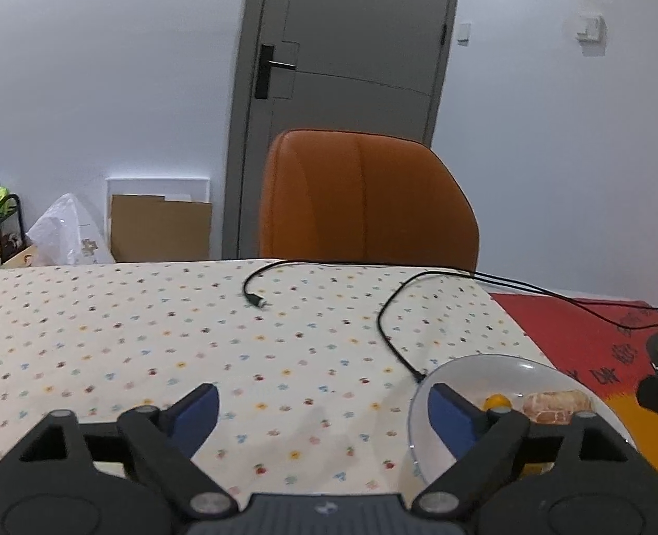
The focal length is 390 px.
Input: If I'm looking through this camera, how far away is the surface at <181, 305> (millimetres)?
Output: 369 millimetres.
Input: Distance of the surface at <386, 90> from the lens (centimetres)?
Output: 149 centimetres.
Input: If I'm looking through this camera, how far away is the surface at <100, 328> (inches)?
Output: 12 inches.
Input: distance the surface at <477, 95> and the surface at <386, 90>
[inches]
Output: 15 inches.
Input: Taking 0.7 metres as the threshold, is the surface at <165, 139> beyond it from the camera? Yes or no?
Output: Yes.
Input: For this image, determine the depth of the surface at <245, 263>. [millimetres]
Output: 459 millimetres.
